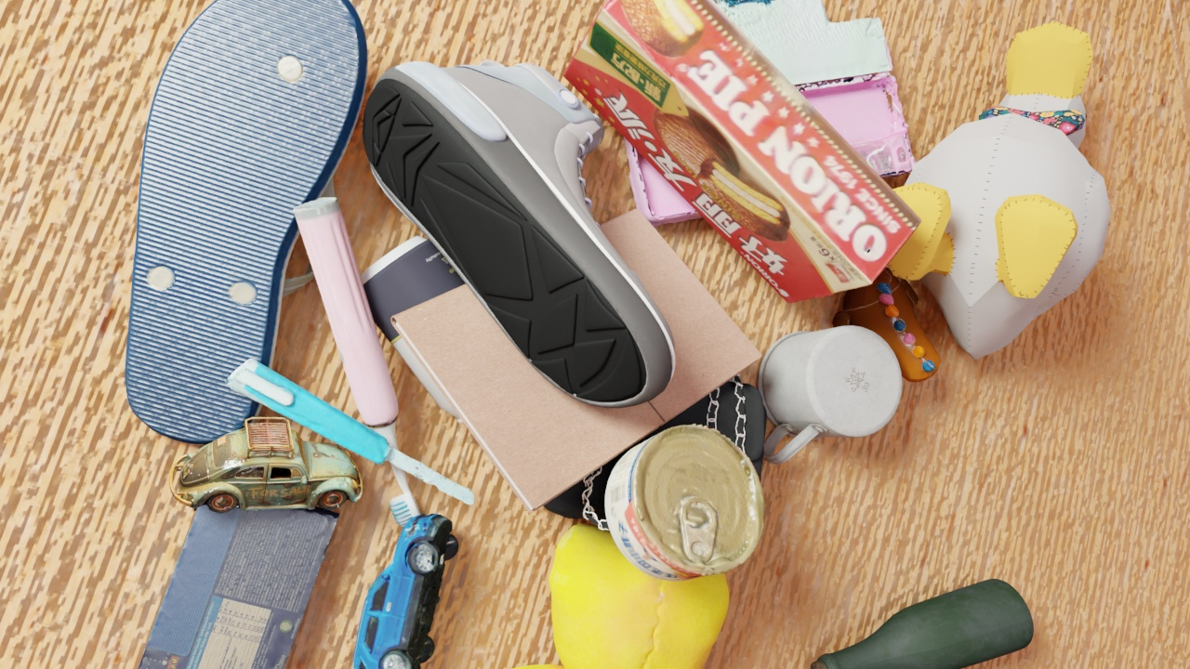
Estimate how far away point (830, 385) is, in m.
0.595
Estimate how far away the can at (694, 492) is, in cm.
49.6
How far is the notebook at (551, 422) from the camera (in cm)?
54.6
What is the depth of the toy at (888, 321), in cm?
63.3
